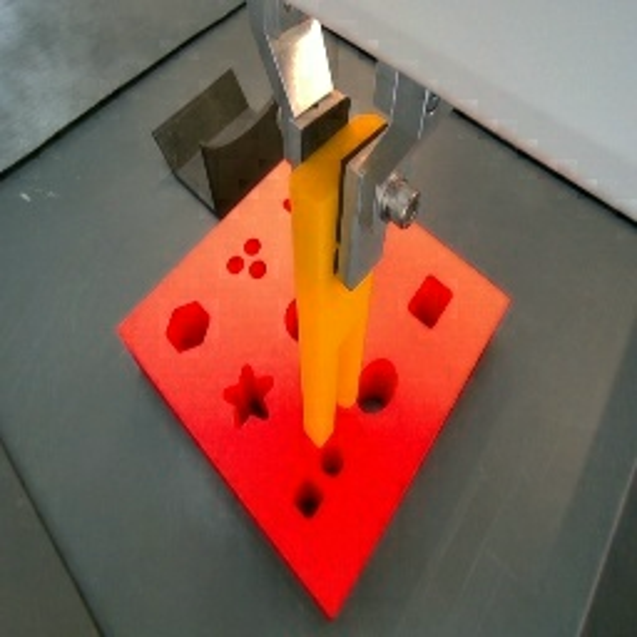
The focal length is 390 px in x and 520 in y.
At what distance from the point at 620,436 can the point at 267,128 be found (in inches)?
15.44

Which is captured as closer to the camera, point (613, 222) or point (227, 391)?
point (227, 391)

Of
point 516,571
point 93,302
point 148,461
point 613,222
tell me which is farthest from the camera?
point 613,222

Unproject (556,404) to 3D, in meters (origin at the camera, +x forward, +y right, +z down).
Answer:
(0.332, 0.211, 0.054)

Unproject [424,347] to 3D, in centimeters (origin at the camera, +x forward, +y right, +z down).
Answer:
(30.1, 8.7, 1.5)

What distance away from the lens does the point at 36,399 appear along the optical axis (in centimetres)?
34.1

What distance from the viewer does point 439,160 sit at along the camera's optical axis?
45.5 cm

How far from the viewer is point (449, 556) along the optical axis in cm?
28.6

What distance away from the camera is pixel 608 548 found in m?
0.29

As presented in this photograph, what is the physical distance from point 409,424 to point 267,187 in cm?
21.0

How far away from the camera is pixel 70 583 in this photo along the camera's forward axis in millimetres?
273

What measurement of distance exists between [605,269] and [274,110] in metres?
0.36

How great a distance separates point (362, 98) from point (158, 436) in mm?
392

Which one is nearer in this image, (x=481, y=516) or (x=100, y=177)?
(x=481, y=516)

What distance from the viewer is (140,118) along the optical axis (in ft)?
1.62

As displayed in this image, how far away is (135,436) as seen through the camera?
32.6cm

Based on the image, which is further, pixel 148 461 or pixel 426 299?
pixel 426 299

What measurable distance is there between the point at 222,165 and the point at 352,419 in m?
0.23

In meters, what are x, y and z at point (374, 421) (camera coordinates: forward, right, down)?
(0.278, 0.045, 0.054)

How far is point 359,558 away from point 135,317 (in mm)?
220

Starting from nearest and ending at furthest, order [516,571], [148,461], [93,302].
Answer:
[516,571] < [148,461] < [93,302]

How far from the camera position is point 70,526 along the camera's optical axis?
298mm

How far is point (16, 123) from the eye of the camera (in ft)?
1.49
